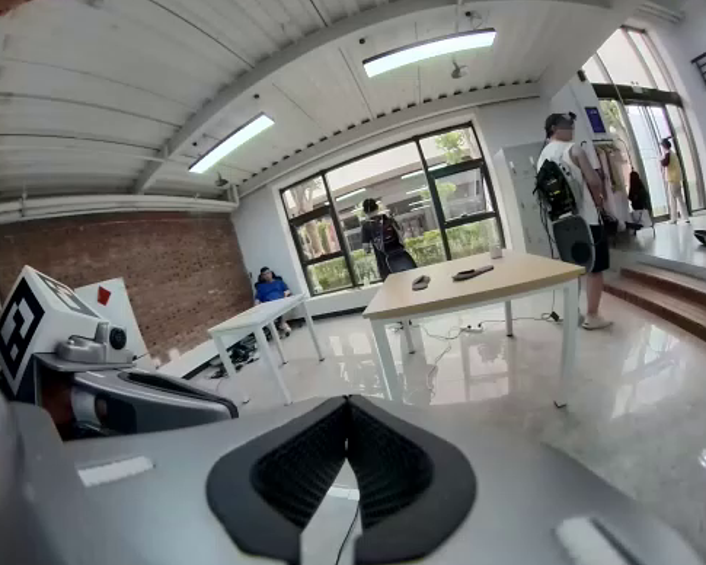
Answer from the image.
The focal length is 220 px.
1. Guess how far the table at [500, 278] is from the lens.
0.8 m
